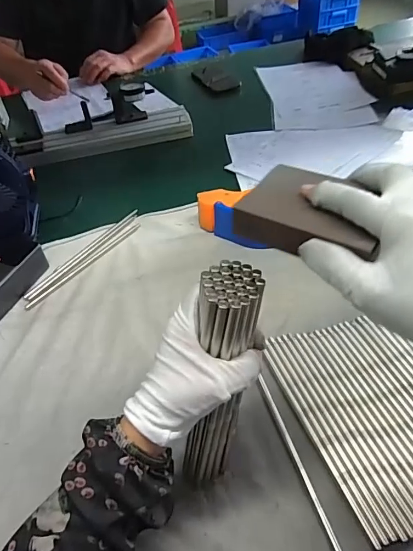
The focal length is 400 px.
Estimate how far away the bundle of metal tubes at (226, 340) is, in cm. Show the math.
Endpoints: (236, 260), (195, 483)
Actual span ≈ 18.6 cm
Span in the image = √((236 − 195)² + (483 − 260)²) = 227 px
Distance from the camera = focal length × actual span / span in the image = 400 × 18.6 / 227 = 32.8 cm
